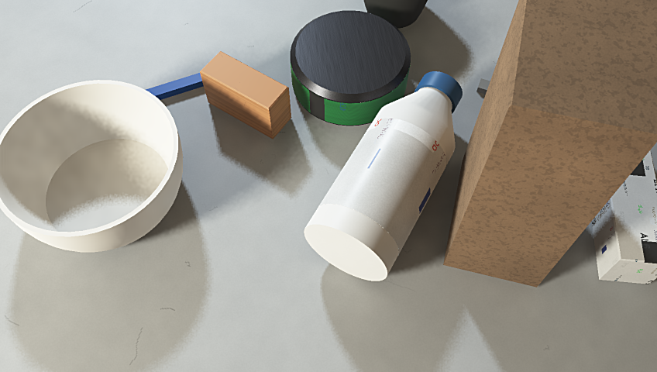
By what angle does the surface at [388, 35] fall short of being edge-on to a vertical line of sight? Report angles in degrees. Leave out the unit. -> 90
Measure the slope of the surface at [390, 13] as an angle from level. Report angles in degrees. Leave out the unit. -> 80
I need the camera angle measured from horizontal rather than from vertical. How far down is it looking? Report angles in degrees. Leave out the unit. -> 60
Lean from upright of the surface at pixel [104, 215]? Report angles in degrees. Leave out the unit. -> 90
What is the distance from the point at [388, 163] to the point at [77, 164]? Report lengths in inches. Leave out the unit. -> 8.5
